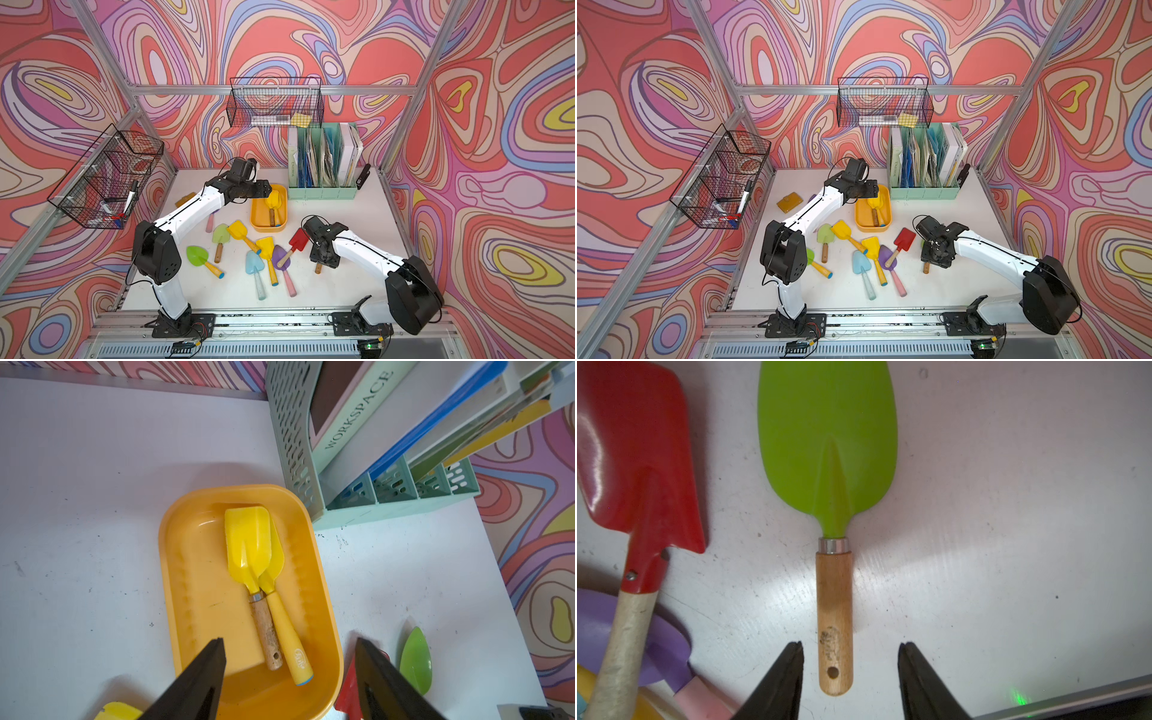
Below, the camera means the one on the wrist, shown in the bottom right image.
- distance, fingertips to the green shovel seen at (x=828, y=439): 101 millimeters.
